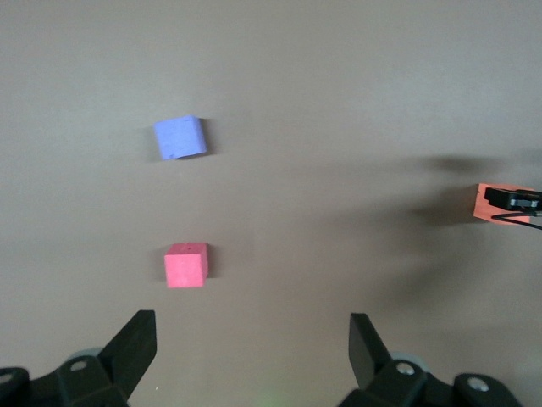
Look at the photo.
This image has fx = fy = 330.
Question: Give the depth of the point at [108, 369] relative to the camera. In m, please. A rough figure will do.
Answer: 0.11 m

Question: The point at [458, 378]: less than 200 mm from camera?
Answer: Yes

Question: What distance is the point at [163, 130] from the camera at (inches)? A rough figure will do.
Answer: 20 in

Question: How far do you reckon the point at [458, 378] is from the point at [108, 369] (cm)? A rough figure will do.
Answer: 11 cm

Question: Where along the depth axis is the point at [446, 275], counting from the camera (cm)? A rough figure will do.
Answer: 64 cm

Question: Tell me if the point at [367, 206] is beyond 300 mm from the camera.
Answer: Yes

